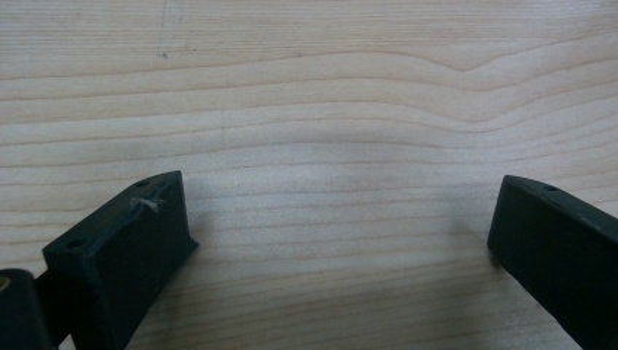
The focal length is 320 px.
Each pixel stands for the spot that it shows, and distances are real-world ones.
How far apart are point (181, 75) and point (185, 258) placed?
74 mm

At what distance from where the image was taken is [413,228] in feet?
0.325

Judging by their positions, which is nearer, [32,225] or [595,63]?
[32,225]

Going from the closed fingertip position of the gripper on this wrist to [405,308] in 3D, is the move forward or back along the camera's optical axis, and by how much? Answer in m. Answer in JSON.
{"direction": "back", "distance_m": 0.024}

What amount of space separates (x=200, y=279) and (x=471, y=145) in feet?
0.330

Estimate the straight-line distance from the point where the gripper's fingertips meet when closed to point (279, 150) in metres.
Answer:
0.026

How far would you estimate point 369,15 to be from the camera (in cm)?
14.0

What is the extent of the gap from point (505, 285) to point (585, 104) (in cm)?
8.1

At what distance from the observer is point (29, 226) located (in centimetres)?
9.9

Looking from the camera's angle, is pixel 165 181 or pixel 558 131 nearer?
pixel 165 181

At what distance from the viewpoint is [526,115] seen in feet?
0.384

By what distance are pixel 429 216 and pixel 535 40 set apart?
0.320 ft

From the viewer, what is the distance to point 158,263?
7.1 cm

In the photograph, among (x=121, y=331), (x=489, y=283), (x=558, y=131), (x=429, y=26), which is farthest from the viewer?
(x=429, y=26)

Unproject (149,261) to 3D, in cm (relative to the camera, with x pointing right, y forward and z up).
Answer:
(-3.4, 6.8, -1.9)

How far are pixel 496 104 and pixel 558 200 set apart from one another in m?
0.065

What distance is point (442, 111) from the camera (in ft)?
0.387

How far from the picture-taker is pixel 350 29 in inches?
5.35

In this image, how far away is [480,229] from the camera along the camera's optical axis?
0.324 ft

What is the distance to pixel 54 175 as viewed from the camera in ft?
0.350

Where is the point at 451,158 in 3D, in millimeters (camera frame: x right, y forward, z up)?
(49, 110, 6)

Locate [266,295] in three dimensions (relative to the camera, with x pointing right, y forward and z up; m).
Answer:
(-0.012, 0.091, -0.035)

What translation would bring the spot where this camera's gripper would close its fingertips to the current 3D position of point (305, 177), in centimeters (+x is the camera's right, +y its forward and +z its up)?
(-1.1, -0.7, 0.7)

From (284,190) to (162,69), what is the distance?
0.073 meters

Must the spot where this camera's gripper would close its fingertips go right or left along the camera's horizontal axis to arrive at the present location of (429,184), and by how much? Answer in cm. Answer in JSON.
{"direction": "right", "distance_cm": 3.0}

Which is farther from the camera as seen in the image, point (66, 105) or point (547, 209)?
point (66, 105)

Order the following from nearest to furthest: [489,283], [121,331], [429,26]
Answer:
[121,331] < [489,283] < [429,26]
